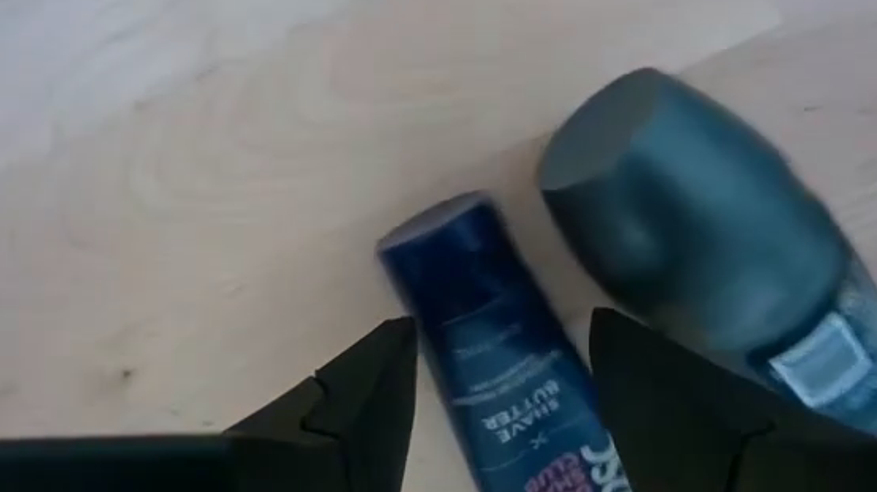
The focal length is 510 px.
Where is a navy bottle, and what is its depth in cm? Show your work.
Location: (489, 350)
Edges: (441, 401), (572, 345)
Apparent size = √((572 - 441)² + (401 - 345)²) = 142 px
Actual size ≈ 3.2 cm
Distance from the camera = focal length · actual size / apparent size = 510 · 3.2 / 142 = 11.5 cm
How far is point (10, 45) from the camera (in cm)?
11.8
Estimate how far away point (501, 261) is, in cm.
11.0
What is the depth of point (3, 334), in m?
0.125
